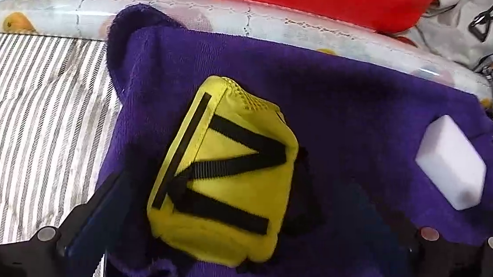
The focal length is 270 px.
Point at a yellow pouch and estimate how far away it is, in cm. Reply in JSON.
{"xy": [219, 199], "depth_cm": 13.5}
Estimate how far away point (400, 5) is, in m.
0.223
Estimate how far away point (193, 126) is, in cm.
15.6
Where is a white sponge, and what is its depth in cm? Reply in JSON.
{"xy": [446, 157], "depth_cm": 17.4}
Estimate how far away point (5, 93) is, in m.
0.159
